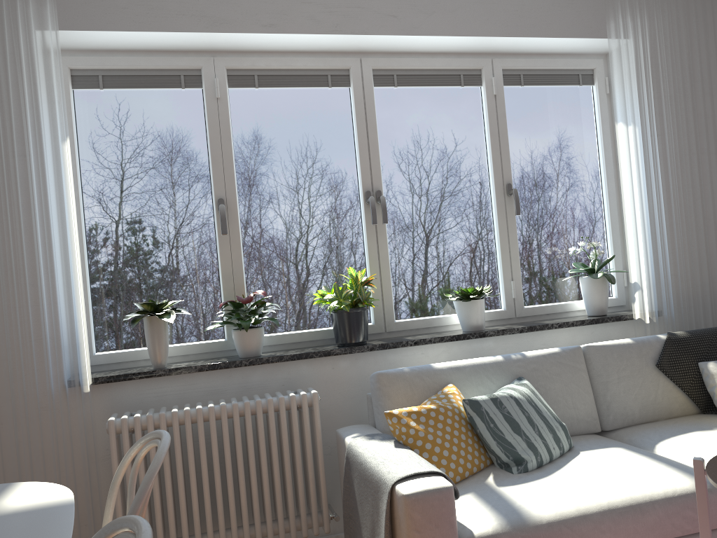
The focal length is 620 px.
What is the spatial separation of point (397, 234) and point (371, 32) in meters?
1.02

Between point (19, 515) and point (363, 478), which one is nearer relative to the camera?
point (19, 515)

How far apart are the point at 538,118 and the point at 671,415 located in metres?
1.74

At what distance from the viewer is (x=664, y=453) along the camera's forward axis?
8.30 feet

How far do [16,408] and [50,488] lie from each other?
3.58ft

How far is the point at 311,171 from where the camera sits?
10.6 feet

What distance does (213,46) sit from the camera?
3021 mm

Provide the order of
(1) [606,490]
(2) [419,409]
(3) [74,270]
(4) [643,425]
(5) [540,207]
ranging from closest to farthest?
(1) [606,490] < (2) [419,409] < (3) [74,270] < (4) [643,425] < (5) [540,207]

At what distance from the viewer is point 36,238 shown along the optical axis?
8.50 ft

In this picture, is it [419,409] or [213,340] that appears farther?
[213,340]

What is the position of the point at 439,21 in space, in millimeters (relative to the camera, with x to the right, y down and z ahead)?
(411, -1312, 3151)

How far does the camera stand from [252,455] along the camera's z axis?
8.64 feet

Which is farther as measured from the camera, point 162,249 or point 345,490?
point 162,249

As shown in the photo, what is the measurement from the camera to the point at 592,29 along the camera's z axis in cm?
338

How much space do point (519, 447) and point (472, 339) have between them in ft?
2.77

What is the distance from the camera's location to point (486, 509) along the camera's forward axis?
6.73ft

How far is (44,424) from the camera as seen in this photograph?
8.40 ft

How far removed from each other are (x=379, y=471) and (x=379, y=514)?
136 mm

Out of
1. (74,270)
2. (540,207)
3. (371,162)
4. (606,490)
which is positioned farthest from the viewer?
(540,207)

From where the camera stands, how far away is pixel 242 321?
2798mm

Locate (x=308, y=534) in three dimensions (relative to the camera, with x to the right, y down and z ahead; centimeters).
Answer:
(-23, 119, 291)

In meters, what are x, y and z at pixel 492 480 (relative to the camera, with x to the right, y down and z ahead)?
(0.49, 0.74, 2.29)

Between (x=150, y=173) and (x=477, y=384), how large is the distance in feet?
6.05
